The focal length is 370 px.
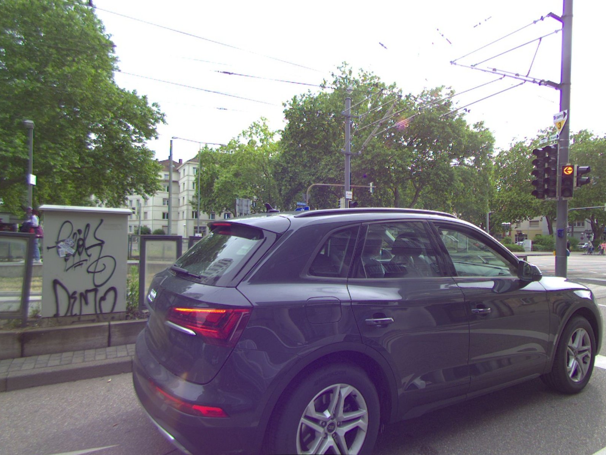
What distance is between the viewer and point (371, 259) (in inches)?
144

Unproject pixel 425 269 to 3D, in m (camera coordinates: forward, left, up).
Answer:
(2.78, -0.92, -0.30)

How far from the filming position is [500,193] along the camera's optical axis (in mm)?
73521

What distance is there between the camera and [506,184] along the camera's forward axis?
7389 cm

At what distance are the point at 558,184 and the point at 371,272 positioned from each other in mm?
8545

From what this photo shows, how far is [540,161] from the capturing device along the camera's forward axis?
32.7 feet

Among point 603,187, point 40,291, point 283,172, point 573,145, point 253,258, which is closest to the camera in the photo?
point 253,258

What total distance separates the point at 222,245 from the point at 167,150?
31.2 m

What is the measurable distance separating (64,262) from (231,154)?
6169 cm

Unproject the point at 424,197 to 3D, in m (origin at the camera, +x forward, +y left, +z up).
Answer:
(79.00, -25.95, 6.12)

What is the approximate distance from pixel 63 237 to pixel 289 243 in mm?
3095

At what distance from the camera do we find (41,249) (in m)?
3.98

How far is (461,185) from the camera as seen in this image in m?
41.2

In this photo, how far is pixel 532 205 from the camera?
3004 inches

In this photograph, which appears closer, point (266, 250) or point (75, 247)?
point (266, 250)

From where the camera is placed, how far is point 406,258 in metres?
2.91

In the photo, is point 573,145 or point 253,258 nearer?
point 253,258

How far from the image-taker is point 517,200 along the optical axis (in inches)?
2781

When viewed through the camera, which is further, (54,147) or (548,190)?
(54,147)

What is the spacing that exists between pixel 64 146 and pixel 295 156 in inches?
1218

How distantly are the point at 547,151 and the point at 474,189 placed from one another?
35980 mm

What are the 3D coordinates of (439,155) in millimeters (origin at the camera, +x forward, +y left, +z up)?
(36365, -13484, 6796)

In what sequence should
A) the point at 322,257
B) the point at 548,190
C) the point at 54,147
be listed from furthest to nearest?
the point at 54,147
the point at 548,190
the point at 322,257
